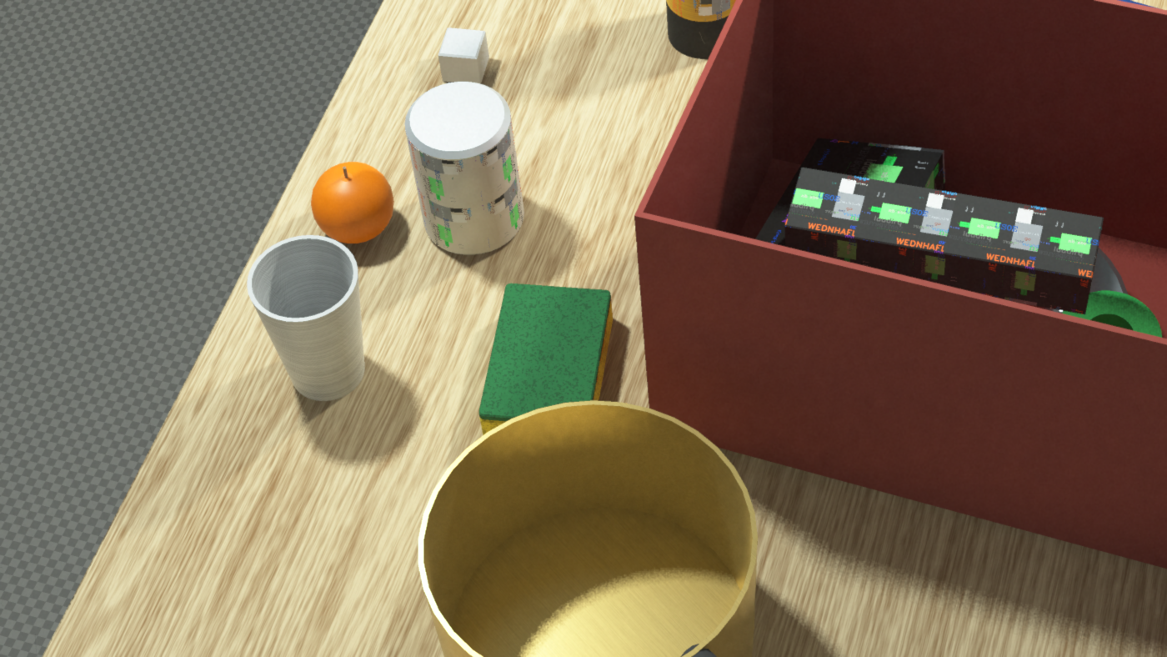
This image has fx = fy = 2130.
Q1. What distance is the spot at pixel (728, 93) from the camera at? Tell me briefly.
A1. Roughly 139cm from the viewpoint.

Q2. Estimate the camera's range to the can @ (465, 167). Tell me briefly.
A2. 146cm from the camera.

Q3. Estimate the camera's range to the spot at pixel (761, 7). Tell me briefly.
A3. Depth: 142cm.

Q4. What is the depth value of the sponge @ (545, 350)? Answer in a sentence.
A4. I'd estimate 145cm.

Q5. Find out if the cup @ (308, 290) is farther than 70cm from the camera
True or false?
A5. true

